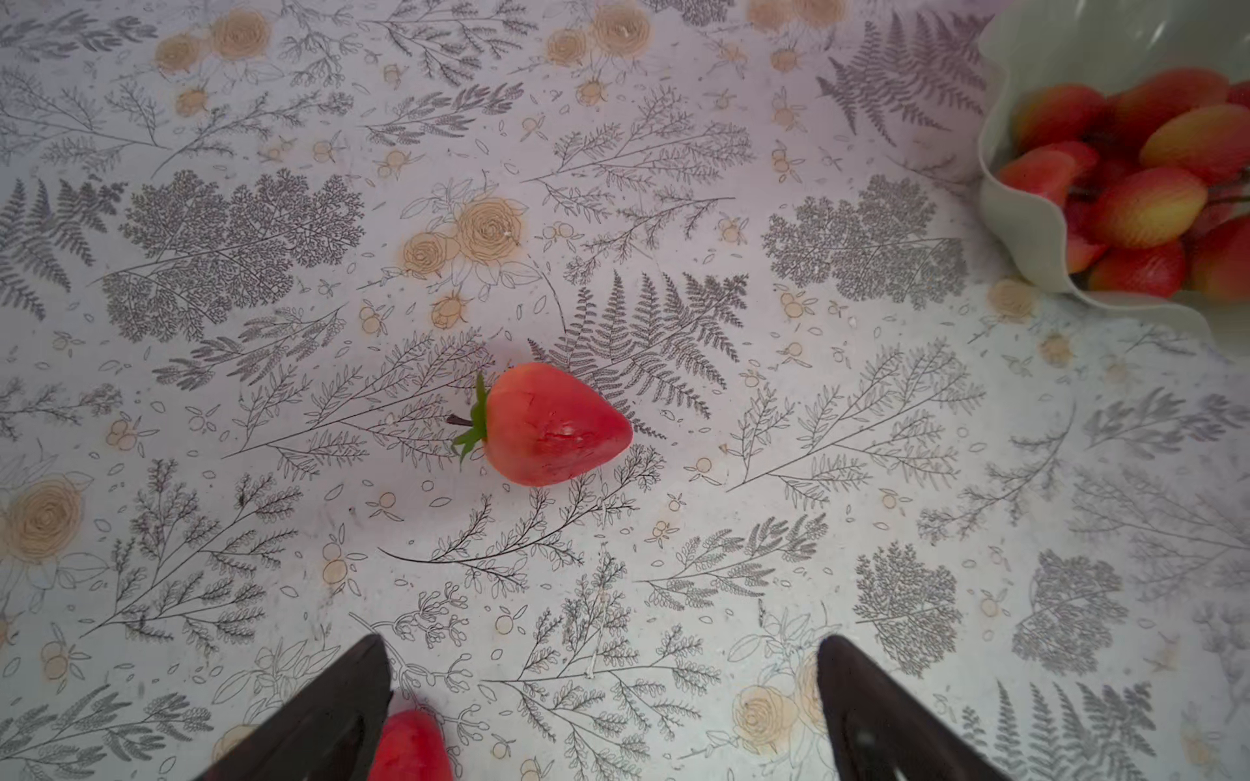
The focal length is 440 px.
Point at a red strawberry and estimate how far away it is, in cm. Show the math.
Position in the image: (553, 424)
Edges: (522, 485), (570, 375)
Size in pixels = √((570 − 522)² + (485 − 375)²) = 120 px
Actual size ≈ 5.4 cm
Depth = focal length × actual size ÷ size in pixels = 440 × 5.4 ÷ 120 = 19.8 cm
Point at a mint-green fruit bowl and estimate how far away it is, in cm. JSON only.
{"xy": [1008, 209], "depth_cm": 23.7}
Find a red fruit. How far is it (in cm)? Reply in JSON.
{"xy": [408, 744], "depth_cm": 19.8}
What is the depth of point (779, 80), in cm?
30.5
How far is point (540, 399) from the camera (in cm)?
20.0
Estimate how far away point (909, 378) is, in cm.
26.2
